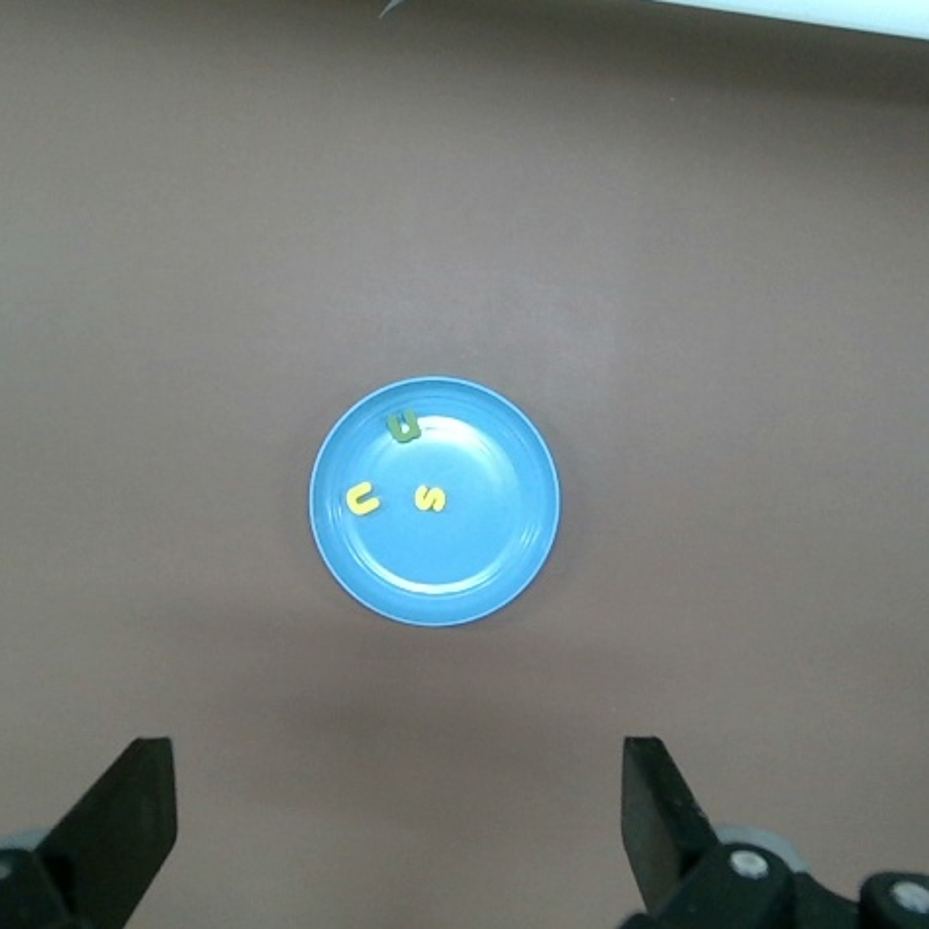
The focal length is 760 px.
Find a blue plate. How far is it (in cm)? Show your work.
Pixel: (483, 569)
Edge pixels: (308, 501), (559, 501)
Apparent span = 559 - 308 = 251 px
Real span ≈ 19.9 cm
Depth = focal length * real span / apparent span = 760 * 19.9 / 251 = 60.3 cm
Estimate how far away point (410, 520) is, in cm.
62.1
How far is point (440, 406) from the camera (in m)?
0.616
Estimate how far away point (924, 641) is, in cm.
62.5
